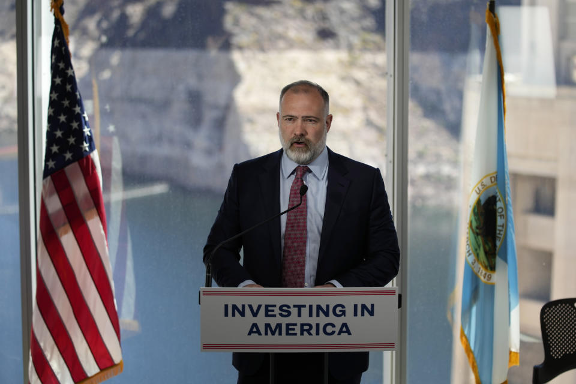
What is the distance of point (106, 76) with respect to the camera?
18.9 ft

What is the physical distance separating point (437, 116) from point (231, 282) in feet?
7.97

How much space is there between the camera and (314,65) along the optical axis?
18.8 ft

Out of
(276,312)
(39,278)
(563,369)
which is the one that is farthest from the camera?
(39,278)

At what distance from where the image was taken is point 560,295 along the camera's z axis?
19.1ft

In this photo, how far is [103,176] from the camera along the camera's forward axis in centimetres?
586

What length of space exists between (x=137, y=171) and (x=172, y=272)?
610 millimetres

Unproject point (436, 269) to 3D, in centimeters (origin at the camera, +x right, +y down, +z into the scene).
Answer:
(84, 44, 594)

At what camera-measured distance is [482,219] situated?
209 inches

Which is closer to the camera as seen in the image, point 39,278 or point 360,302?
point 360,302

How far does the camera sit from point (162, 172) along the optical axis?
588 centimetres

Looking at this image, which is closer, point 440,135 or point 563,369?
point 563,369

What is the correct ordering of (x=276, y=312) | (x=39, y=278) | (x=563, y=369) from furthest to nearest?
(x=39, y=278)
(x=563, y=369)
(x=276, y=312)

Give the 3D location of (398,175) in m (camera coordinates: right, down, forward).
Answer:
(0.60, -0.09, 5.72)

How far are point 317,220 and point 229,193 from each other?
37cm

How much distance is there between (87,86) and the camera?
5750 millimetres

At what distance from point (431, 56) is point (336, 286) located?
99.7 inches

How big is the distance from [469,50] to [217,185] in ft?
5.14

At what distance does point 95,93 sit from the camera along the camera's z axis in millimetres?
5758

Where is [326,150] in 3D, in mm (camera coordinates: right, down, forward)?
(156, -171, 4316)

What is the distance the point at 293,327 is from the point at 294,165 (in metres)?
1.21

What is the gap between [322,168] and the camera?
4.21 meters

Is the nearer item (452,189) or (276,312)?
(276,312)
